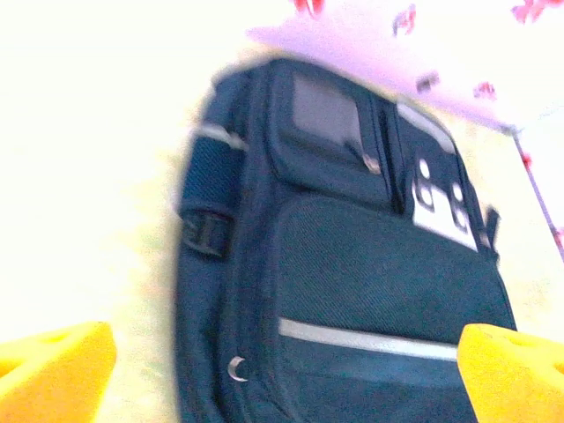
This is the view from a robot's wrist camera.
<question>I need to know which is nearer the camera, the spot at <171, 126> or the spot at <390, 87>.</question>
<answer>the spot at <171, 126></answer>
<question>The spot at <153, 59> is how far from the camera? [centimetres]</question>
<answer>37.2 centimeters</answer>
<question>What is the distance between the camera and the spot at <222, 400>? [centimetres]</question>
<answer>21.8 centimeters</answer>
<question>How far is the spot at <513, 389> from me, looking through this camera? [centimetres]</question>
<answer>7.3 centimeters</answer>
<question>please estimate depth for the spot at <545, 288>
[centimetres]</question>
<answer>57.6 centimeters</answer>
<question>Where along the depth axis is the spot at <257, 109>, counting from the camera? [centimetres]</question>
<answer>31.9 centimeters</answer>
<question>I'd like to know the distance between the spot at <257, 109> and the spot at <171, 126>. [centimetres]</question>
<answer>9.6 centimeters</answer>
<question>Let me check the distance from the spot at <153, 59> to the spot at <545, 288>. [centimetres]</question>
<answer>68.2 centimeters</answer>
